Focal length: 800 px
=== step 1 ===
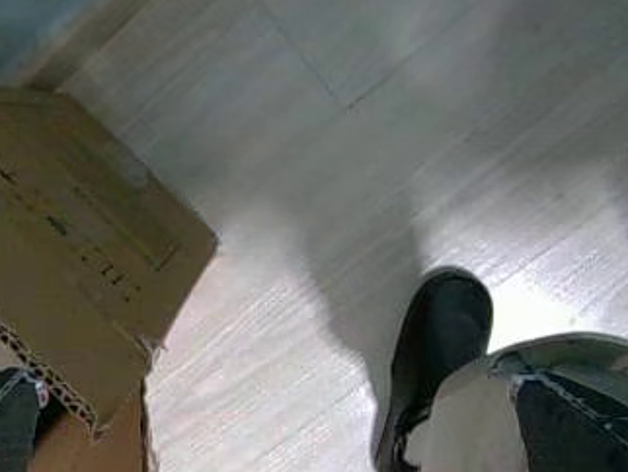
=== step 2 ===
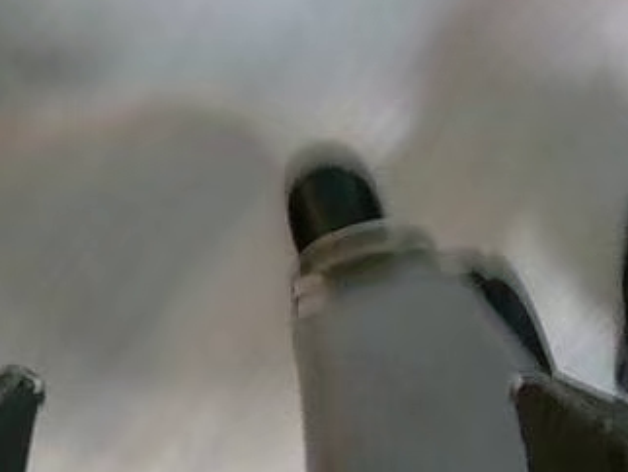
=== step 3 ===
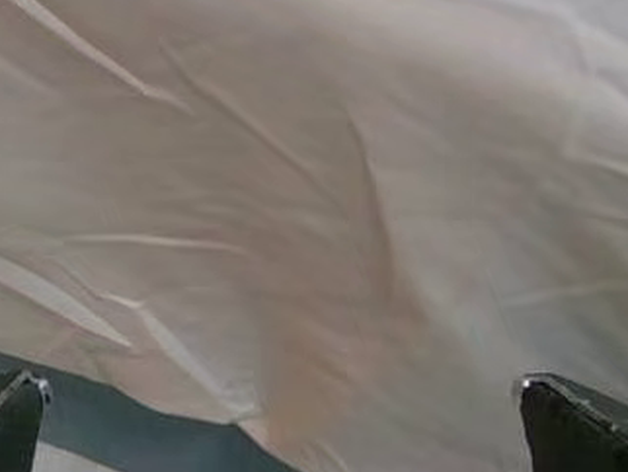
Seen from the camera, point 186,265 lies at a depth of 0.277 m.
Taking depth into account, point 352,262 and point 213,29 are 0.084 m apart.
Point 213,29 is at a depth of 0.209 m.
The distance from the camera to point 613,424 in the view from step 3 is 0.091 m.
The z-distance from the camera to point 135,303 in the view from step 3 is 0.298 m.
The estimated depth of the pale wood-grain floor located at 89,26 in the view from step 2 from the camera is 0.604 m.
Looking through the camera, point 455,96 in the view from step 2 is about 0.613 m away.
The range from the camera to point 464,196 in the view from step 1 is 0.635 m.
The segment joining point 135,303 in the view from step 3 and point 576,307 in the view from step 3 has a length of 0.156 m.
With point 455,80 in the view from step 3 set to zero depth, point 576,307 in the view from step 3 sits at 0.036 m.
